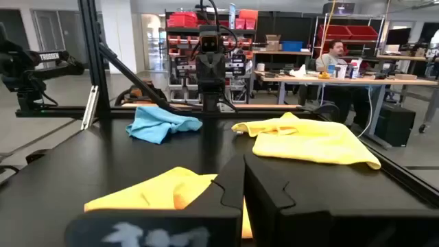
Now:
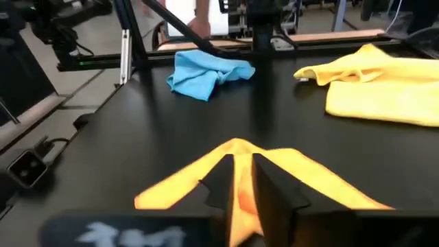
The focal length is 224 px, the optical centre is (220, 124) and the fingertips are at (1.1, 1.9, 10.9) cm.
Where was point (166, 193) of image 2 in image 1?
[113, 203]
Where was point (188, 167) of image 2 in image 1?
[136, 185]
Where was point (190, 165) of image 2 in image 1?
[138, 184]
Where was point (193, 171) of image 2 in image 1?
[140, 188]
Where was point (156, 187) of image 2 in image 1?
[103, 197]
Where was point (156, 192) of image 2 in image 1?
[103, 200]
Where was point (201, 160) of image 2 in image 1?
[149, 180]
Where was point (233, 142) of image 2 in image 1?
[176, 169]
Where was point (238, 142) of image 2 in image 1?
[180, 169]
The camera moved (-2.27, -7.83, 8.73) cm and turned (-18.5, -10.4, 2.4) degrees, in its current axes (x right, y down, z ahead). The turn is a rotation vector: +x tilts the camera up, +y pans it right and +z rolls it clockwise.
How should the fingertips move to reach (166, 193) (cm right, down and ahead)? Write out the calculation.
Same point in image 1: (113, 203)
Lens distortion: small
With the camera's turn undone = (113, 203) rotated by (18.5, 10.4, -2.4) degrees = (166, 128)
Parallax in y = 128 - 193 = -65 px
Pixels from centre = 128 - 124 = 4 px
Depth = (focal length * move down - pixels from centre * move ahead) / parallax = (224 * (-7.83) - 4 * 8.73) / (-65) = (-1753.92 - 34.92) / (-65) = -1788.84 / (-65) = 27.5 cm
Right of the camera = (x - centre x) * depth / focal length = (166 - 220) * 27.5 / 224 = -6.6 cm
Down from the camera = (y - centre y) * depth / focal length = (193 - 124) * 27.5 / 224 = 8.5 cm
From the fingertips = (right, down, depth) - fingertips = (-6.6, 8.5, 27.5) - (1.1, 1.9, 10.9) = (-7.7, 6.6, 16.6) cm
Is that point where the fingertips would close? no
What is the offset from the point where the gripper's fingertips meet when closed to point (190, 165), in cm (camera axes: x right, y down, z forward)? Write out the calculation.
Same point in image 1: (138, 184)
Lens distortion: small
With the camera's turn undone = (138, 184) rotated by (18.5, 10.4, -2.4) degrees = (185, 111)
Parallax in y = 111 - 165 = -54 px
Pixels from centre = 111 - 124 = -13 px
Depth = (focal length * move down - pixels from centre * move ahead) / parallax = (224 * (-7.83) - (-13) * 8.73) / (-54) = (-1753.92 - (-113.49)) / (-54) = -1640.43 / (-54) = 30.4 cm
Right of the camera = (x - centre x) * depth / focal length = (190 - 220) * 30.4 / 224 = -4.1 cm
Down from the camera = (y - centre y) * depth / focal length = (165 - 124) * 30.4 / 224 = 5.6 cm
From the fingertips = (right, down, depth) - fingertips = (-4.1, 5.6, 30.4) - (1.1, 1.9, 10.9) = (-5.2, 3.7, 19.5) cm
Is that point where the fingertips would close? no
